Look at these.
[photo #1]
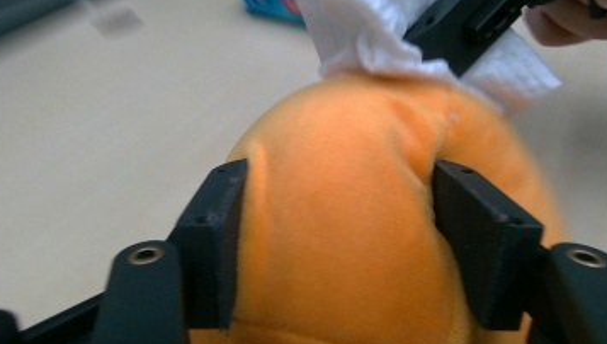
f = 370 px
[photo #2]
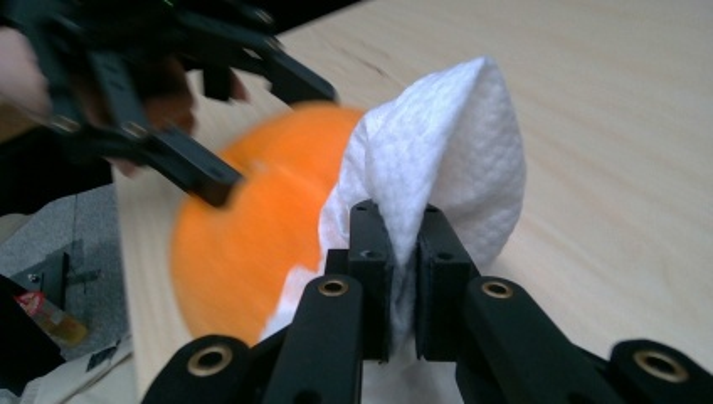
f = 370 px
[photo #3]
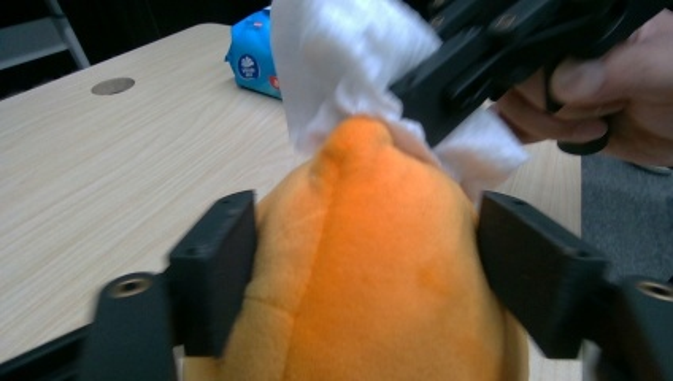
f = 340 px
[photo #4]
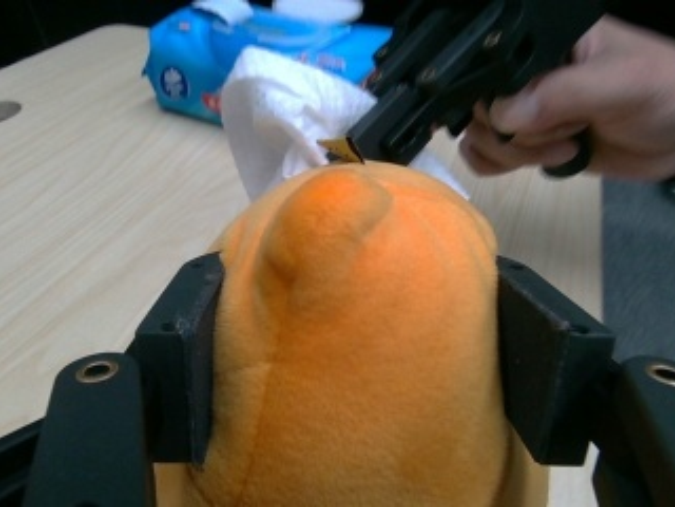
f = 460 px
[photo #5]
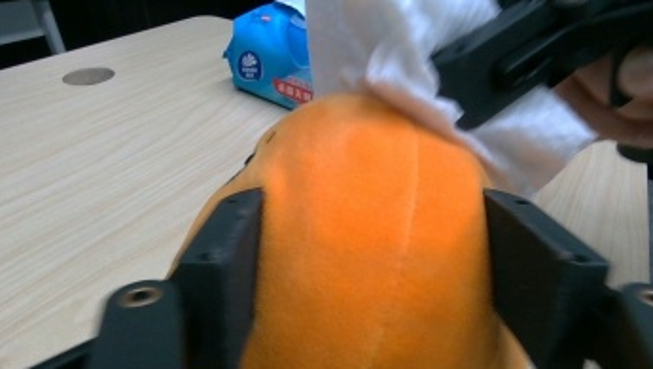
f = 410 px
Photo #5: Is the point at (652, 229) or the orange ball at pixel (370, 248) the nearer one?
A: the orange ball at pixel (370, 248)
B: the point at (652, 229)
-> A
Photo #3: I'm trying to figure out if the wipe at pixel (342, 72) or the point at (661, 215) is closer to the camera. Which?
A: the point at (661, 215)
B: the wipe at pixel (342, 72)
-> B
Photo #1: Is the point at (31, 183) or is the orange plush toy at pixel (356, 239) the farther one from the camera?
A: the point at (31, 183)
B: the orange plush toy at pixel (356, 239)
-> A
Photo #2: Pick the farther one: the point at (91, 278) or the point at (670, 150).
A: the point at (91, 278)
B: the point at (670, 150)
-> A
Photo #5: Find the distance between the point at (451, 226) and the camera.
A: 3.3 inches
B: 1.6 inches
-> A
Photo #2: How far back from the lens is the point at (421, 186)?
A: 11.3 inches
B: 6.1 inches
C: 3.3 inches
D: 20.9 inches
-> C
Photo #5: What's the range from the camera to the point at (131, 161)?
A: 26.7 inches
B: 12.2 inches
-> B
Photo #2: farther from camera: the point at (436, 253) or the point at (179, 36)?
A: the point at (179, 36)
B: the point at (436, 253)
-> A
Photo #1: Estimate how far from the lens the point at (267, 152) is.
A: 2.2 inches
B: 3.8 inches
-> B
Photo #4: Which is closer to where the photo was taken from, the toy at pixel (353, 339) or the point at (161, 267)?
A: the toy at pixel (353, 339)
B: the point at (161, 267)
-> A
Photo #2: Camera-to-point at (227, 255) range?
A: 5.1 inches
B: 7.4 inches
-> A
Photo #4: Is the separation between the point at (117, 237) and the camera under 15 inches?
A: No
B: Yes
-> B
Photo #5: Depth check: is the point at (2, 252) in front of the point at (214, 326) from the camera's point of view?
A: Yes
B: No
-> B
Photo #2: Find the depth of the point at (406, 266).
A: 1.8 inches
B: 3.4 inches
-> B
